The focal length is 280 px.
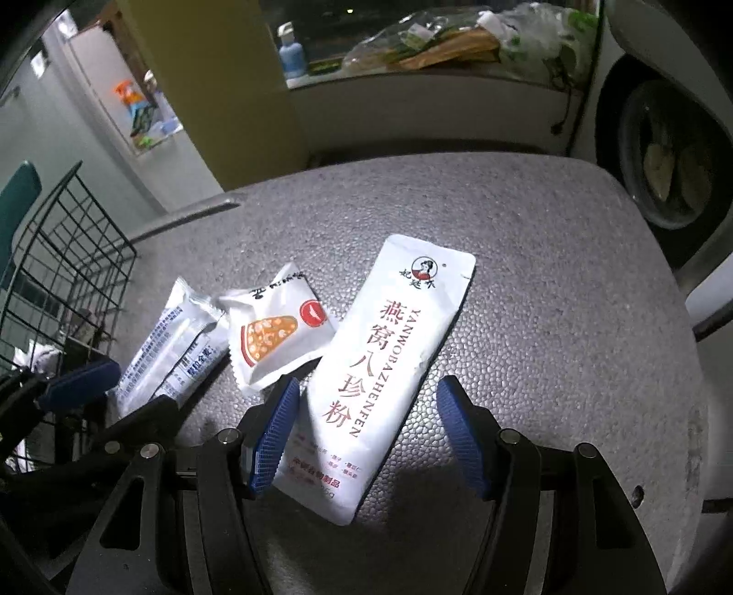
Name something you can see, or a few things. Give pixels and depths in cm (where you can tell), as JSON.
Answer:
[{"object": "long white pouch marked YANWOBAZHENFEN", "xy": [385, 362]}, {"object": "grey speckled tabletop", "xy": [527, 256], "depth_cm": 13.7}]

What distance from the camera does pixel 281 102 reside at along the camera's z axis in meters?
0.481

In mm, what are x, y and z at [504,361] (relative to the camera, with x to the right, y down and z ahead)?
(64, 23, 116)

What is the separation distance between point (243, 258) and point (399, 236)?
3.80 inches

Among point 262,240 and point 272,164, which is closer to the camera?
point 262,240

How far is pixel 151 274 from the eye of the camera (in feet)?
0.600

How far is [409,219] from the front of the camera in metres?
0.157

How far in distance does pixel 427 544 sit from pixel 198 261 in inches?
8.57

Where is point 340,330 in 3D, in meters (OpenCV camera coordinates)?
(-0.011, 0.009, 0.129)

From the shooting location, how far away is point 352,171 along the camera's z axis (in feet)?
0.600

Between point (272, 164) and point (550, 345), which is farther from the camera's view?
point (272, 164)

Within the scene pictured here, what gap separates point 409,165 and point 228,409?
192 mm

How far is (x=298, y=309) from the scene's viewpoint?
0.126 metres

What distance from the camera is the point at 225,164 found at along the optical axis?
327 millimetres

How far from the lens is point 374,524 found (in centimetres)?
10.0

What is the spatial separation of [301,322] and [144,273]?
175mm

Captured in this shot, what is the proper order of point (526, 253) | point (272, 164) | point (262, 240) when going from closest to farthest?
point (526, 253), point (262, 240), point (272, 164)

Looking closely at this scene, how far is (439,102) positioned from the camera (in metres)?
0.525
